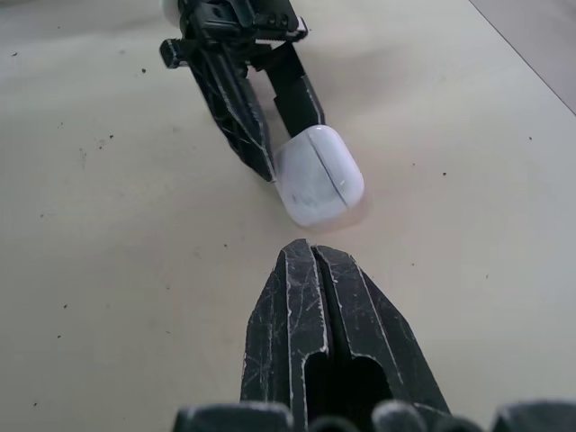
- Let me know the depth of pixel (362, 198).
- about 8.0 inches
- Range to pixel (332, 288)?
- about 2.9 inches
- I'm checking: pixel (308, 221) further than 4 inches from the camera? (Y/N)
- Y
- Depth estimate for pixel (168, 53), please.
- about 7.0 inches
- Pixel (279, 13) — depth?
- about 7.3 inches
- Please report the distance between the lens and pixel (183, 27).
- about 6.9 inches
